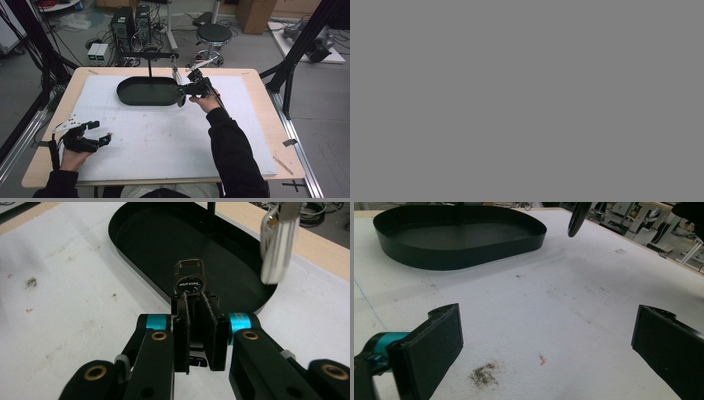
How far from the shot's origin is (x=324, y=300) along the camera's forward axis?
0.24m

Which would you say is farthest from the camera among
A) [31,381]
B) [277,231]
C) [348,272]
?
[348,272]

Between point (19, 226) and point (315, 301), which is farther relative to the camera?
point (19, 226)

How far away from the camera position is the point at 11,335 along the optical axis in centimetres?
25.9

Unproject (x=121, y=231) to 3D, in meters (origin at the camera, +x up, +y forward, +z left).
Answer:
(0.132, 0.338, 0.102)

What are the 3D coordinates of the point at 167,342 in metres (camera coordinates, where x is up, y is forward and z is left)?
(-0.016, 0.068, 0.003)

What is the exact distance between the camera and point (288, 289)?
0.25 meters

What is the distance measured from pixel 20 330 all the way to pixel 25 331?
0.035 ft

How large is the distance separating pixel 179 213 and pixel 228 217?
0.310 ft

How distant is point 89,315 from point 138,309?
0.239 feet

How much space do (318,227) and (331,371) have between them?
1463 millimetres

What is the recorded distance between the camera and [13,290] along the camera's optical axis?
0.30m

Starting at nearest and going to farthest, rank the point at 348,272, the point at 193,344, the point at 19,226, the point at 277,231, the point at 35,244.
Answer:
the point at 193,344 → the point at 277,231 → the point at 348,272 → the point at 35,244 → the point at 19,226

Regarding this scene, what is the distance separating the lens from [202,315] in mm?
104

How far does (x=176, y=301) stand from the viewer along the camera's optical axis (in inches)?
4.18

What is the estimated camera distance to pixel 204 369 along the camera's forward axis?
0.21m

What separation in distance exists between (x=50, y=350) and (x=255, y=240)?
1.063 feet

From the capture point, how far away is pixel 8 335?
26.0 centimetres

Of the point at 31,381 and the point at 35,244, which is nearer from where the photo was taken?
the point at 31,381

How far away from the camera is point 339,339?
0.703 feet

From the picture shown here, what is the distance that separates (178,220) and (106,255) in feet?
0.47

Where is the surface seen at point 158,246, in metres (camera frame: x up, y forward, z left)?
(0.094, 0.309, 0.029)

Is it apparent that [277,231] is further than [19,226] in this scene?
No
